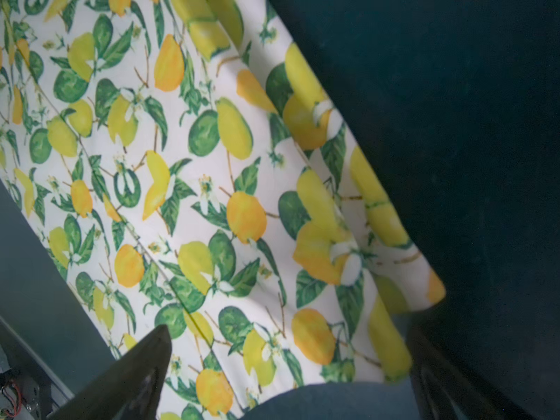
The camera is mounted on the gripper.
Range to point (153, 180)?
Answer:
13.0 cm
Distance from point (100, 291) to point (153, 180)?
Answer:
8.8 cm
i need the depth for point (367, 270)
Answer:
8.4 cm
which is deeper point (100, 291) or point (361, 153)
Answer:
point (100, 291)
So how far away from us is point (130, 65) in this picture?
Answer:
12.9 cm
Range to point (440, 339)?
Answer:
9.6 cm
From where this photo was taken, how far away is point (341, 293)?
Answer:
8.7 cm
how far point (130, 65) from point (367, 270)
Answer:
15.3 cm
